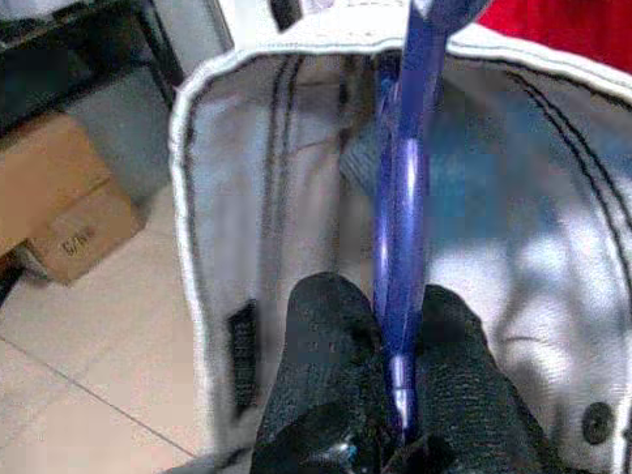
I want to know how far the surface at [243, 64] is from the surface at [346, 47]. [millimeters] A rough figure will do. Format: JSON
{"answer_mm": 21}
In this picture, how far from the camera is the surface at [346, 47], in millimeters? A rough figure will do. Format: JSON
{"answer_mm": 96}
Judging from the image, how far is the surface at [550, 227] from the surface at [581, 22], in millimeters? A rough figure will do. Format: JSON
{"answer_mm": 477}
